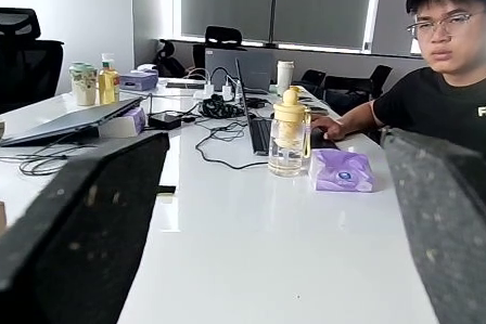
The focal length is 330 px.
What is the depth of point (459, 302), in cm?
6.4
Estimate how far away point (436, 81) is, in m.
0.86
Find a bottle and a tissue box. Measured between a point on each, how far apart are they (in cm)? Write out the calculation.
Bottle: at (289, 144), depth ≈ 70.3 cm
Tissue box: at (337, 171), depth ≈ 66.3 cm
Difference across the image ≈ 11.1 cm
Depth difference = 70.3 − 66.3 = 4.0 cm
Total distance = √(difference across the image² + depth difference²) = √(11.1² + 4.0²) = 11.8 cm
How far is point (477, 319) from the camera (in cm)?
5.8
